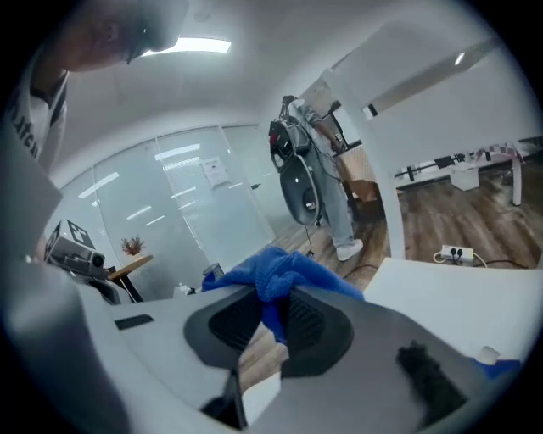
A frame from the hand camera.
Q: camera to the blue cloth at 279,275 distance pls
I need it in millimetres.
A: 95mm
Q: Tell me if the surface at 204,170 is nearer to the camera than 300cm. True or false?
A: True
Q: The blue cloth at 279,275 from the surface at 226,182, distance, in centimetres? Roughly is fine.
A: 207cm
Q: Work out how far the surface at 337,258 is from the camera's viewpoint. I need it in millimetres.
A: 965mm
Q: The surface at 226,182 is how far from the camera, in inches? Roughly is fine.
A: 76in
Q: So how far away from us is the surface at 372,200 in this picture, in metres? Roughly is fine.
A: 1.61m
